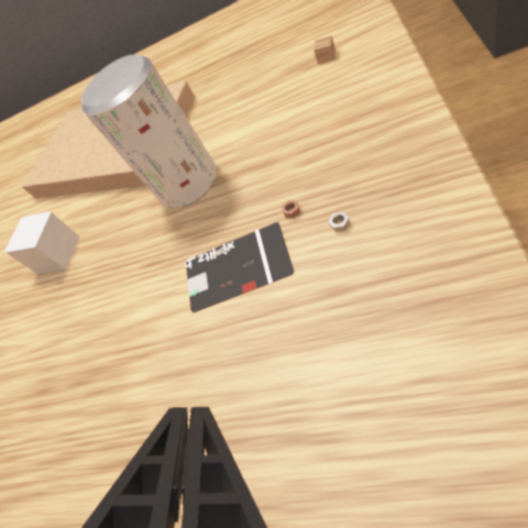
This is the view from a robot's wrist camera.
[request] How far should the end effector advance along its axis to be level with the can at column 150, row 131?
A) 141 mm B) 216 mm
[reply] B) 216 mm
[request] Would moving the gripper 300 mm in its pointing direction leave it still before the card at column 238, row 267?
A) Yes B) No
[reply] B) No
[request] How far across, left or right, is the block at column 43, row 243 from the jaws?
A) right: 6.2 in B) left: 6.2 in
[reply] B) left: 6.2 in
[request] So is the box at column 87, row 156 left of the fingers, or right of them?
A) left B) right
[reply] A) left
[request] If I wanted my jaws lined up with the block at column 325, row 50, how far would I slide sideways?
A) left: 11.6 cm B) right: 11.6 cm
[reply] B) right: 11.6 cm
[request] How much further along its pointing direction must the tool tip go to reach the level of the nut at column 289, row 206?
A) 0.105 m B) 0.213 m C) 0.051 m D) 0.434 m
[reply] B) 0.213 m
